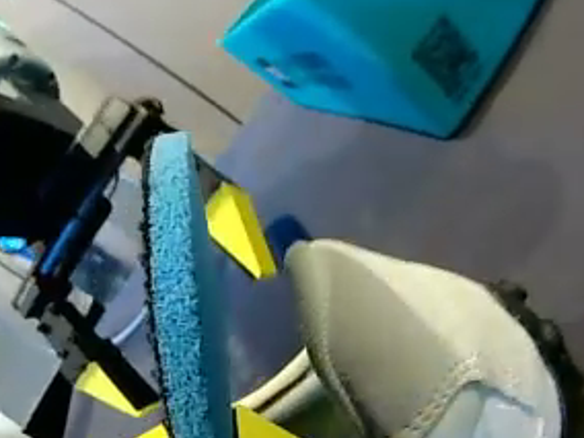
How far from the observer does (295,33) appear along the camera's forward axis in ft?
0.994

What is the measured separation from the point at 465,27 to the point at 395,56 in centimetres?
6.2

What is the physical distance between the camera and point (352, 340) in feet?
0.260

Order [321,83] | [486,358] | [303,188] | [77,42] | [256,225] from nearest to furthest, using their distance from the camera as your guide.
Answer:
[486,358], [256,225], [321,83], [303,188], [77,42]

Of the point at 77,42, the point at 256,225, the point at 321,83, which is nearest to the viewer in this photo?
the point at 256,225

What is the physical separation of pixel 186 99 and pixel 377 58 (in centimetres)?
163.6

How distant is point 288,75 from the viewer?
1.476 ft

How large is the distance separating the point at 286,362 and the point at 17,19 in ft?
6.333

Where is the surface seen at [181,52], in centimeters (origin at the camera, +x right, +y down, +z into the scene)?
(-43.2, -69.6, 165.8)

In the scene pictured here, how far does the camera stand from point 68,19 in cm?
151.2

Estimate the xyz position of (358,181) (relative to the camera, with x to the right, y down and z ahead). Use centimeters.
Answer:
(5.4, -3.0, 34.6)

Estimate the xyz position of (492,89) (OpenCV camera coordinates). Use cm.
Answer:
(14.1, -9.0, 26.9)

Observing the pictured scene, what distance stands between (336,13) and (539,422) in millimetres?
224

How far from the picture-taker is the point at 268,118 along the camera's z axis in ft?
2.261

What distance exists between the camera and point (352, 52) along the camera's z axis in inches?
10.34

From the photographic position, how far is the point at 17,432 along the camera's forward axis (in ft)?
0.378

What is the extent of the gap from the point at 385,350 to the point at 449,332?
13 mm

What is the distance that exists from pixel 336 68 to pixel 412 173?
10.0cm

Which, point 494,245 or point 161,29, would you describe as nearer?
point 494,245

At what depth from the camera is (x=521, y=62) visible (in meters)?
0.256

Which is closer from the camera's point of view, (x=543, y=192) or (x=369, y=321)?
(x=369, y=321)

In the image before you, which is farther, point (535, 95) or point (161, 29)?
point (161, 29)

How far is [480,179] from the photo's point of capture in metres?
0.235
